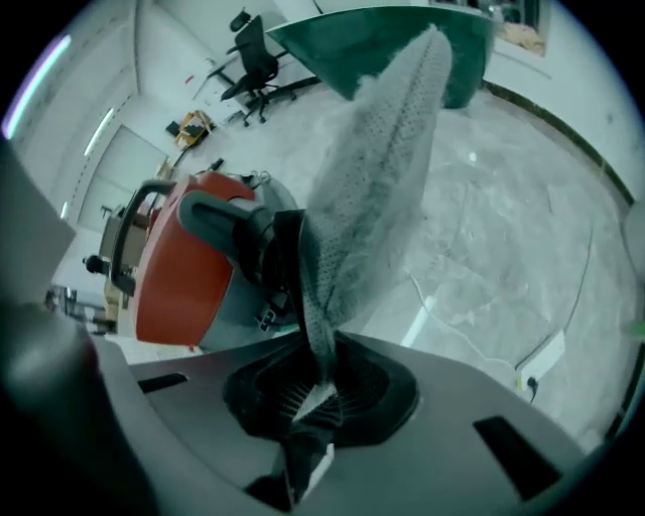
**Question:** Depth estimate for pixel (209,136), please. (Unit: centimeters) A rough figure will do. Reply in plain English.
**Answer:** The range from the camera to pixel (209,136) is 222 centimeters.

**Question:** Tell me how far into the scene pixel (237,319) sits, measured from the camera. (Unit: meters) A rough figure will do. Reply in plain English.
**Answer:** In camera coordinates, pixel (237,319) has a depth of 0.13 meters.

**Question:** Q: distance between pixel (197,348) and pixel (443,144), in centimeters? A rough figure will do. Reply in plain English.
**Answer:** The segment joining pixel (197,348) and pixel (443,144) has a length of 91 centimeters.

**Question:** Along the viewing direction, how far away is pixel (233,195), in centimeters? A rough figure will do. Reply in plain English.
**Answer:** Pixel (233,195) has a depth from the camera of 13 centimeters.

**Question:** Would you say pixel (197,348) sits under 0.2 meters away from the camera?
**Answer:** Yes.

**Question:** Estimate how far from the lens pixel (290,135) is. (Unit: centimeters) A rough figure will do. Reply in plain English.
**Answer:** Pixel (290,135) appears at a camera distance of 85 centimeters.

